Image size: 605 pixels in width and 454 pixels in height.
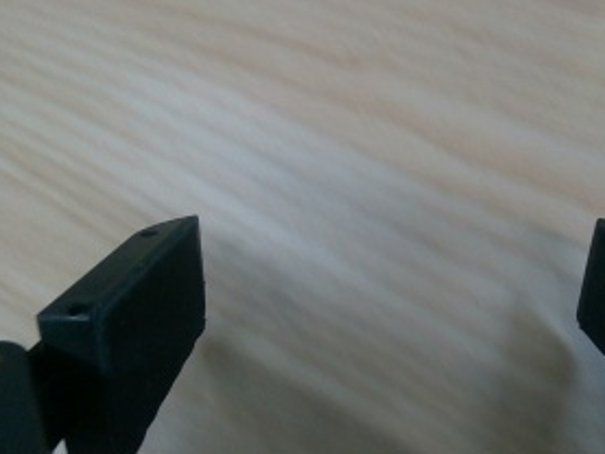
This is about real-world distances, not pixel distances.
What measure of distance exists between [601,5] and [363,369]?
146 millimetres

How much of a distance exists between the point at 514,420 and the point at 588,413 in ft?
0.052

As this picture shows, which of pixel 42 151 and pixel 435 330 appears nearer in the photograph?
pixel 435 330

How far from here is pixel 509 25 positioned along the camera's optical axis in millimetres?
148

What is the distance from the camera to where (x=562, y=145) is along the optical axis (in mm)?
125

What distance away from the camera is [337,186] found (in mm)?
123

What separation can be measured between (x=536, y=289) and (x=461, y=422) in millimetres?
36

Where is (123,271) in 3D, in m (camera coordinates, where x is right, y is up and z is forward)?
(-0.026, -0.007, 0.072)

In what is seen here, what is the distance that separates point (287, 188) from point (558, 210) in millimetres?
70

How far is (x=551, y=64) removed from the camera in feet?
0.455

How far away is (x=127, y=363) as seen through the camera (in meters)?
0.069

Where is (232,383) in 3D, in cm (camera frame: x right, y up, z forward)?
(-1.4, -3.3, 10.2)

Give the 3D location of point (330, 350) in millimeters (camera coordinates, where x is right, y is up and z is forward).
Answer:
(6, -27, 104)

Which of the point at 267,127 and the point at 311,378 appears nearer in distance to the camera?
the point at 311,378

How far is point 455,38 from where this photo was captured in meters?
0.146

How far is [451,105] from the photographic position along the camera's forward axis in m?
0.134

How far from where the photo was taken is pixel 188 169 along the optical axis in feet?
0.422

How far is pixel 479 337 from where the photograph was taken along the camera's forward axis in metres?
0.103

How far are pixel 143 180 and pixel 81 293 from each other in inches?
2.60

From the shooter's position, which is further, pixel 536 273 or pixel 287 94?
pixel 287 94

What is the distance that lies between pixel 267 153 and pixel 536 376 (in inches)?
3.35
